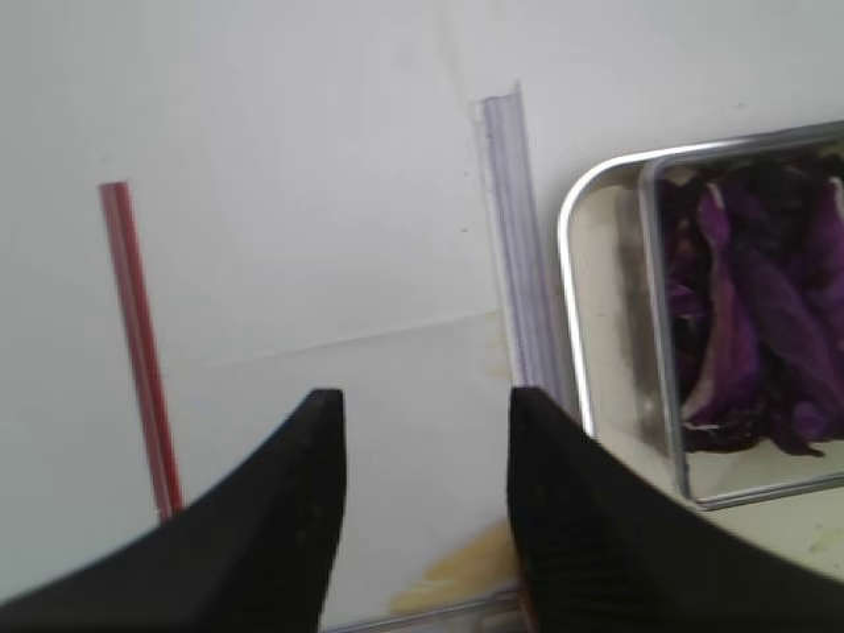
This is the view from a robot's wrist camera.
Operator: If a vertical crop line were drawn between the red strip near (140,342) and the purple cabbage near (753,318), which side, right or left, should you keep to retain the purple cabbage near (753,318)?
Robot: right
Operator: If a divider were set up midway between the red strip near (140,342) and the purple cabbage near (753,318), which compartment would the purple cabbage near (753,318) end up in, from the camera's view: left or right?
Robot: right
